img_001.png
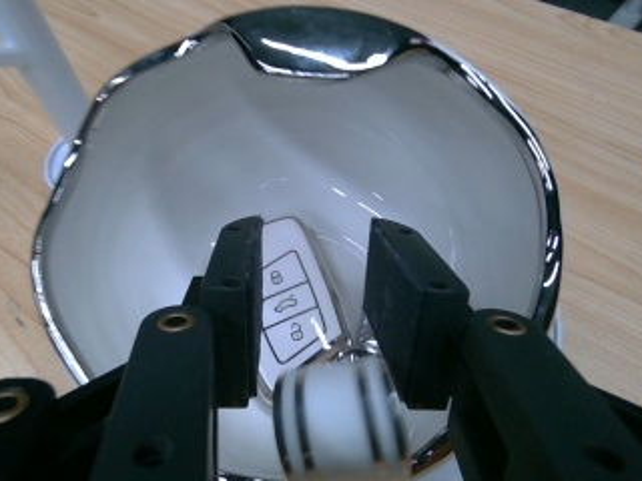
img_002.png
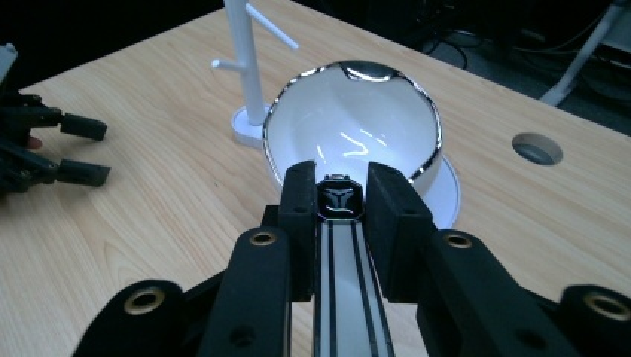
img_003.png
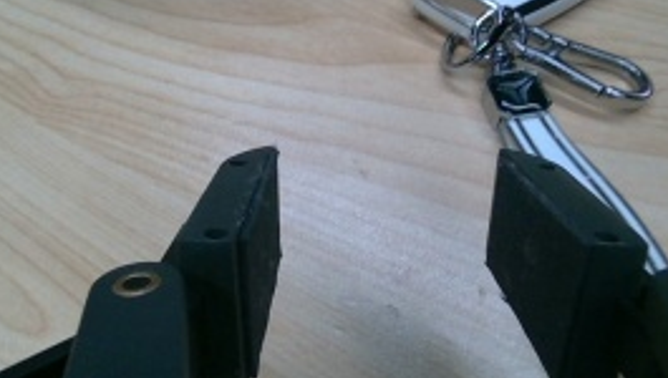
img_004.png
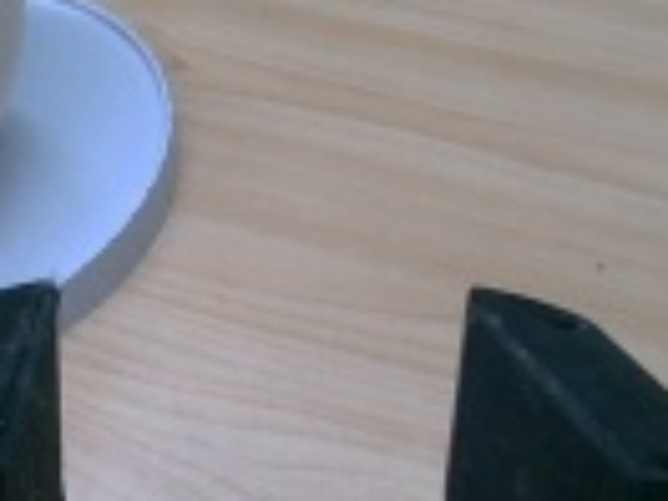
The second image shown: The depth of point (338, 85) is 10.5 in.
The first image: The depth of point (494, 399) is 2.4 in.
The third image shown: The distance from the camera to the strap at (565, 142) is 5.7 in.
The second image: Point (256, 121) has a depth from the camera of 14.0 in.
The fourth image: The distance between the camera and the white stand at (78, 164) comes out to 11.7 in.
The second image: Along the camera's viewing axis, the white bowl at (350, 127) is 11.8 in out.
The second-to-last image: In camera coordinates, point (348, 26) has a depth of 7.4 in.
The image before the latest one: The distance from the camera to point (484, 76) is 6.8 in.
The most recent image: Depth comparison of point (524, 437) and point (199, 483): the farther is point (199, 483).
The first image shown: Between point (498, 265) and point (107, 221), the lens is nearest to point (498, 265).
